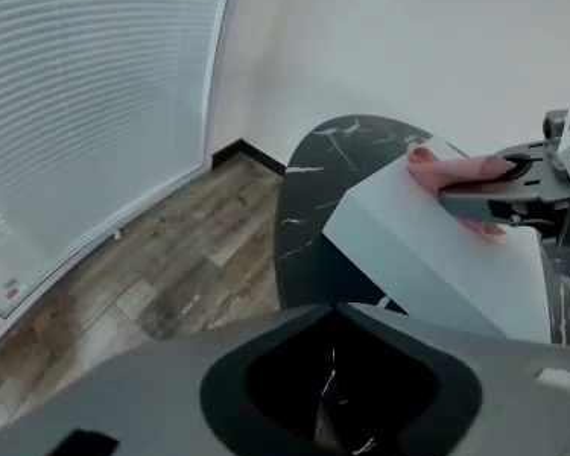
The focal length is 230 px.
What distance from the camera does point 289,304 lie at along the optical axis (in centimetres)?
17.0

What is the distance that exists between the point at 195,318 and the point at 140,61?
82.8 centimetres

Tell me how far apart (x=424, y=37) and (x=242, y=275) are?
1.14 meters

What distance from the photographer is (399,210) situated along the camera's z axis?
0.17 m

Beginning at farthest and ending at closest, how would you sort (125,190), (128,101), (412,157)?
(125,190)
(128,101)
(412,157)

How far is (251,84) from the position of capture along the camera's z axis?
1.02m

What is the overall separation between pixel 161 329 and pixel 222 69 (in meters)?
0.98

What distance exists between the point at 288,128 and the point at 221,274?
2.433ft

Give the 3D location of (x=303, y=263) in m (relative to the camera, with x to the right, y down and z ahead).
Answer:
(0.015, 0.030, 0.193)

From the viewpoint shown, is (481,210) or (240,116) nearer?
(481,210)

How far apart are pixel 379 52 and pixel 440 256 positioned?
2.894 ft

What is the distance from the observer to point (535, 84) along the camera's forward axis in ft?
1.30

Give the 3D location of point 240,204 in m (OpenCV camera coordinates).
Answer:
(-0.214, -0.110, 1.118)

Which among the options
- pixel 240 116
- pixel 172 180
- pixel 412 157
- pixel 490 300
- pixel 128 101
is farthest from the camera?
pixel 240 116

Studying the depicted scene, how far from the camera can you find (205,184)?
3.717 feet

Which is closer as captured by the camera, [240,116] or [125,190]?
[125,190]

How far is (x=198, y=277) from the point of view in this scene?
872 mm

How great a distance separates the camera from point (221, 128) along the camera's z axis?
3.539 ft

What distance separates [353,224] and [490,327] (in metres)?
0.14

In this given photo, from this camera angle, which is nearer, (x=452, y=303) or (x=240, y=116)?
(x=452, y=303)

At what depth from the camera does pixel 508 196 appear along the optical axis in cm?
12.5

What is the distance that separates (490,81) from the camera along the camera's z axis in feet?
1.62

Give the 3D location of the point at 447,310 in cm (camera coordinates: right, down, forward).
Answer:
(12.5, 7.2, 15.3)
